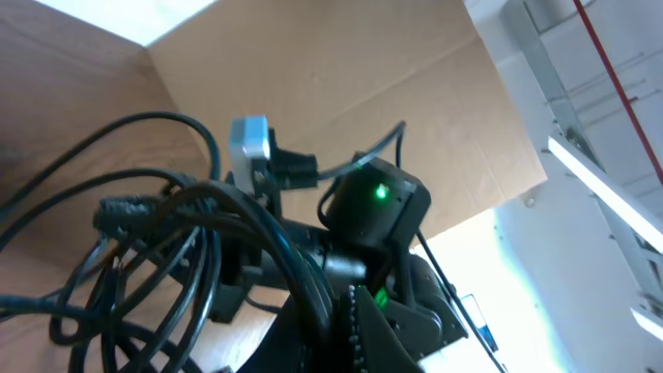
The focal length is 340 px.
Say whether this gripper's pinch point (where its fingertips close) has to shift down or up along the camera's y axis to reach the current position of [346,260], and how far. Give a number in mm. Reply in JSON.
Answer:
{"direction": "down", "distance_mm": 26}

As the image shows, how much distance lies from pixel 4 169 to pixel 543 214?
149.62 inches

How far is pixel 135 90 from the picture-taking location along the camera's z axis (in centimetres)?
76.8

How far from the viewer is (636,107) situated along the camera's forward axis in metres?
2.545

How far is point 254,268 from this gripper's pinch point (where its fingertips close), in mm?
144

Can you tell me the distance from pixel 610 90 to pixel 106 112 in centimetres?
341.5

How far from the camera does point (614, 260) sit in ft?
10.632

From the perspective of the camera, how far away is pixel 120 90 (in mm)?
715

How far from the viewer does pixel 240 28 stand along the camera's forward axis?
2.863ft

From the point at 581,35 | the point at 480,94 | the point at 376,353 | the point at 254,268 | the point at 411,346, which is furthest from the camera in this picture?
the point at 581,35

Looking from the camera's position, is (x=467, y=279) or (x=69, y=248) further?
(x=467, y=279)

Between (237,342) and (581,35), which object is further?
(581,35)

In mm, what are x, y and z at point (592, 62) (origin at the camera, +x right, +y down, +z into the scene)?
(2081, -1000, 2683)

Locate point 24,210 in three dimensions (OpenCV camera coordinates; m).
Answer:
(-0.390, 0.030, 0.419)

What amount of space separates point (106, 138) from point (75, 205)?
175mm

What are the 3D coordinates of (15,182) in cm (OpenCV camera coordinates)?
(-40.6, -0.5, 42.4)

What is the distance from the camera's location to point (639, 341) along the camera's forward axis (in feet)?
10.778

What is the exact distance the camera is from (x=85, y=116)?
0.588m

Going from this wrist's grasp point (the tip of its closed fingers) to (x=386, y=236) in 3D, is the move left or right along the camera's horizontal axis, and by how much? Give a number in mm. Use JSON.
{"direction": "right", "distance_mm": 43}

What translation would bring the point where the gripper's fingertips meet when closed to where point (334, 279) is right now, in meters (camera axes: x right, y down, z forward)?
(0.001, 0.039, 0.169)

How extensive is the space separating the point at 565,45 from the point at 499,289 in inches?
90.95

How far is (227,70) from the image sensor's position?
889mm

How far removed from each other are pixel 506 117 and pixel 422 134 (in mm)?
213

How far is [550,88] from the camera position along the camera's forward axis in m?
3.022

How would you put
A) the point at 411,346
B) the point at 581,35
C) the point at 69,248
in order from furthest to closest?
the point at 581,35 > the point at 69,248 > the point at 411,346

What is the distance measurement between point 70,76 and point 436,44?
782 mm

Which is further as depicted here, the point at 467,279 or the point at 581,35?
the point at 467,279
